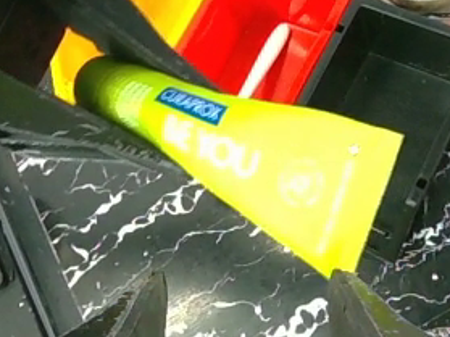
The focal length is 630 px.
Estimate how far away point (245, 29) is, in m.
0.612
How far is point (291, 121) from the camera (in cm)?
18.8
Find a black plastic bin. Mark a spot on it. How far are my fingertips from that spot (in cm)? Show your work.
Where the fingertips would meet: at (250, 287), depth ≈ 14.9 cm
Black plastic bin: at (397, 70), depth ≈ 56.5 cm
Forward = object depth - fingertip depth = 56.5 - 14.9 = 41.6 cm
Right of the fingertips ≈ 12.7 cm
Down from the fingertips ≈ -14.0 cm
Total distance = √(forward² + right² + down²) = √(41.6² + 12.7² + (-14.0)²) = 45.7 cm
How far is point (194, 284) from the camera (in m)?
0.566
